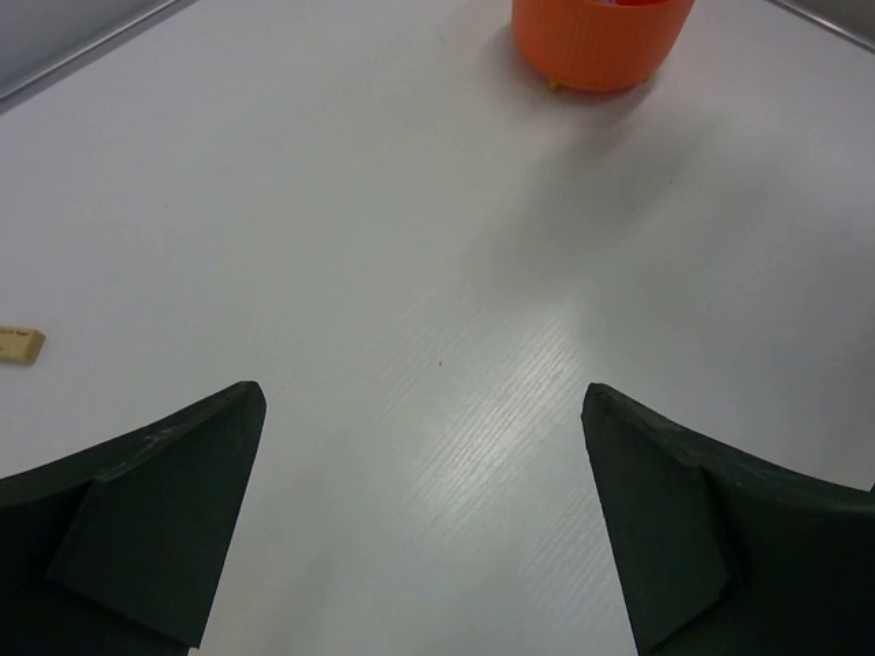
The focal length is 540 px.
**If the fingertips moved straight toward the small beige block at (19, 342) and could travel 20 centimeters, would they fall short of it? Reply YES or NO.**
YES

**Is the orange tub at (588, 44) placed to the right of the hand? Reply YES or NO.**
YES

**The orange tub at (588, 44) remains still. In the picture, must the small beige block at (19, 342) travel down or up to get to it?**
Up

